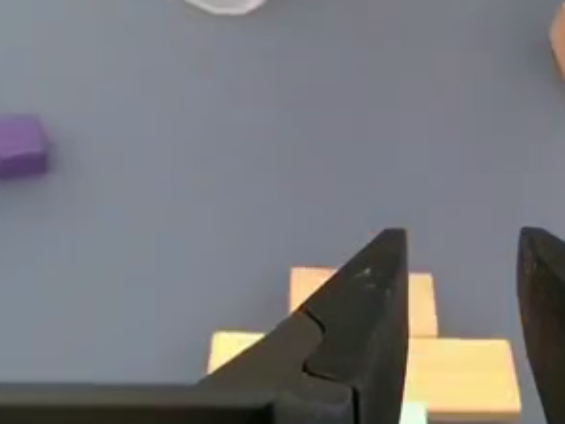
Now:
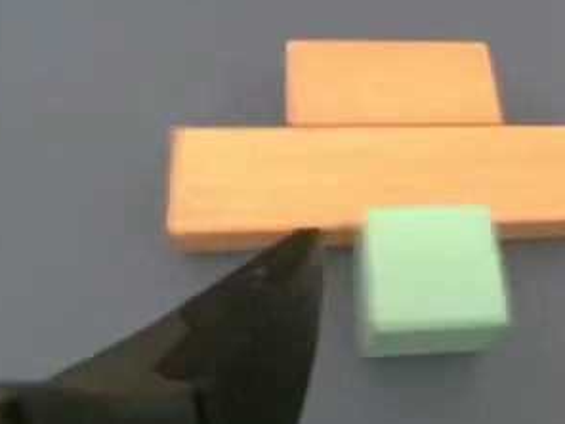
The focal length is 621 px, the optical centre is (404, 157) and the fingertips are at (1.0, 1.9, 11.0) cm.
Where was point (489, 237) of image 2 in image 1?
[425, 423]
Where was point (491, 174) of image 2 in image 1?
[427, 376]
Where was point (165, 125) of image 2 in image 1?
[204, 325]
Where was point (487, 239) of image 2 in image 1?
out of view
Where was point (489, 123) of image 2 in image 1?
[428, 335]
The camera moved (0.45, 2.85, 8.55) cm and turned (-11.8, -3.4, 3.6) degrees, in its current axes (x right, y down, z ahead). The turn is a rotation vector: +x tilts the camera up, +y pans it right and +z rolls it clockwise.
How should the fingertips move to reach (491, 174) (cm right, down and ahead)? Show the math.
Same point in image 1: (427, 376)
Lens distortion: small
With the camera's turn undone = (427, 376) rotated by (11.8, 3.4, -3.6) degrees = (471, 238)
Shift in y = 238 - 174 = 64 px
Pixels from centre = 238 - 157 = 81 px
Depth = (focal length * move down - pixels from centre * move ahead) / shift = (621 * 2.85 - 81 * 8.55) / 64 = (1769.85 - 692.55) / 64 = 1077.3 / 64 = 16.8 cm
Right of the camera = (x - centre x) * depth / focal length = (491 - 404) * 16.8 / 621 = 2.4 cm
Down from the camera = (y - centre y) * depth / focal length = (174 - 157) * 16.8 / 621 = 0.5 cm
Offset = (right, down, depth) - fingertips = (2.4, 0.5, 16.8) - (1.0, 1.9, 11.0) = (1.4, -1.4, 5.8) cm
Between the fingers? no
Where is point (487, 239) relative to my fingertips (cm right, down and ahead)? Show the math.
Same point in image 1: out of view, so can't triangulate
Estimated depth ~ 14.5 cm
Right of the camera = (x - centre x) * depth / focal length = (487 - 404) * 14.5 / 621 = 1.9 cm
Down from the camera = (y - centre y) * depth / focal length = (239 - 157) * 14.5 / 621 = 1.9 cm
Offset = (right, down, depth) - fingertips = (1.9, 1.9, 14.5) - (1.0, 1.9, 11.0) = (0.9, 0.0, 3.5) cm
Between the fingers? no
